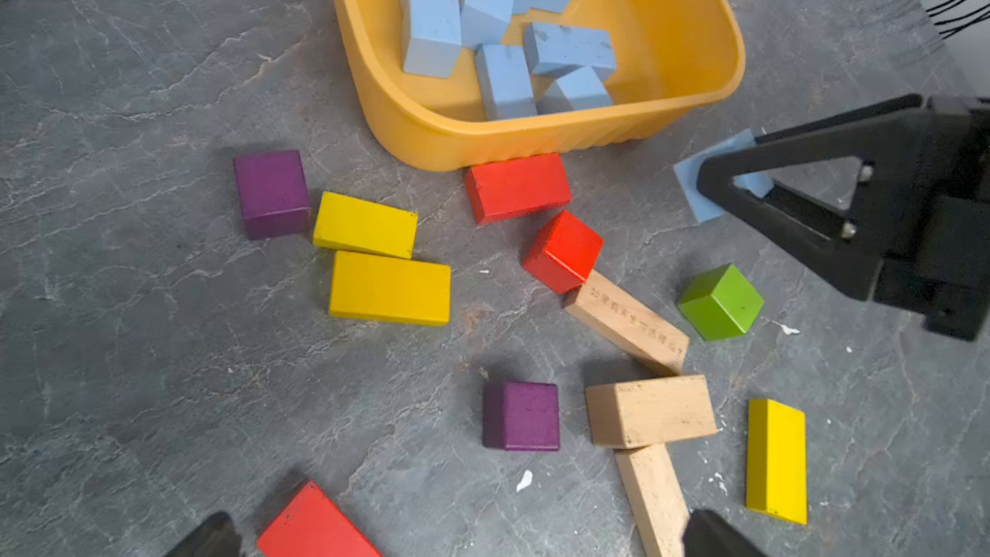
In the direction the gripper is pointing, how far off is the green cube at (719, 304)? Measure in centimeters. Close to 17.6cm.
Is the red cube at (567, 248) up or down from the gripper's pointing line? It's down.
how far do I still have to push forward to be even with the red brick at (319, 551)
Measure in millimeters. 60mm more.
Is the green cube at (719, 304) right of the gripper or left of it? That's right.
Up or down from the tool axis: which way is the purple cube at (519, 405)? Move down.
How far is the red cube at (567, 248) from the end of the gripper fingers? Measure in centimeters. About 18.1cm.
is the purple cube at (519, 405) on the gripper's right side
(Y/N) Y
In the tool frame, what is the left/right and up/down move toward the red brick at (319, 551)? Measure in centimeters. Go 5.8cm left and 10.3cm down.
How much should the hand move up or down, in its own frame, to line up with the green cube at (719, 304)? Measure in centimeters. It's 6.6cm down in the gripper's frame.
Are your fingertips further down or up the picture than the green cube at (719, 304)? In the picture, the fingertips appear further down.
